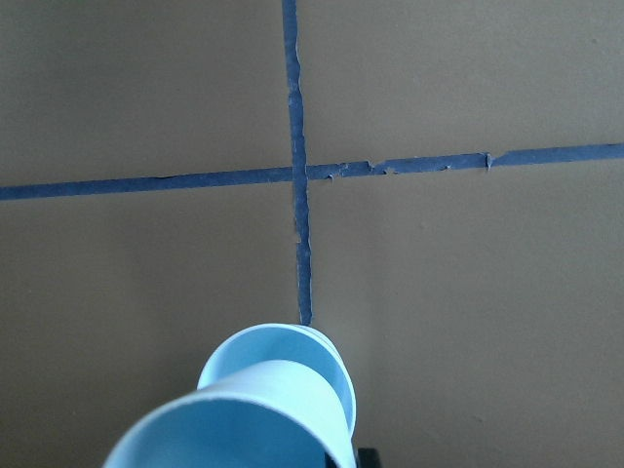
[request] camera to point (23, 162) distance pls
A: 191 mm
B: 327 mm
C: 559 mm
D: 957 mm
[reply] B
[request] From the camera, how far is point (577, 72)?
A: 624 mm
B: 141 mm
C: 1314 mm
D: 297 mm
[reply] D
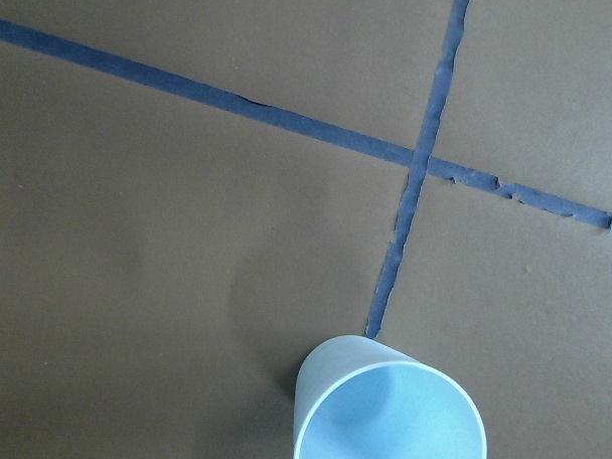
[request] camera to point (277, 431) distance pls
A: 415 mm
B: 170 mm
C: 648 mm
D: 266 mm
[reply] D
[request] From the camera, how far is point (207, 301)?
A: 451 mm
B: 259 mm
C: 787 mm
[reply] B
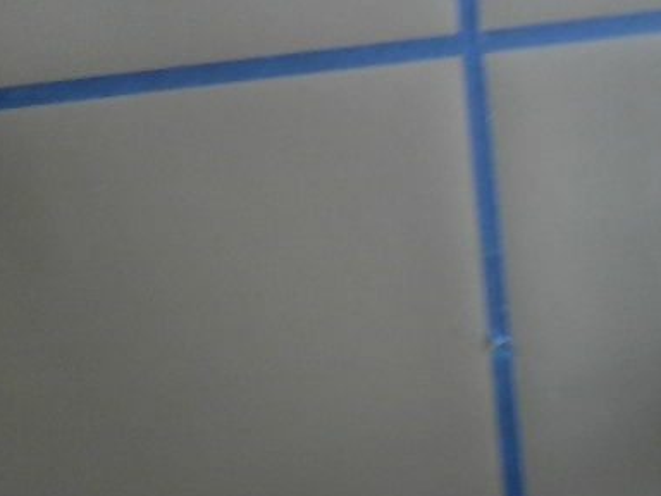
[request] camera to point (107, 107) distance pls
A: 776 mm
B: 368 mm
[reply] B
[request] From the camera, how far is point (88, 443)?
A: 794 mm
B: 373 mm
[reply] B
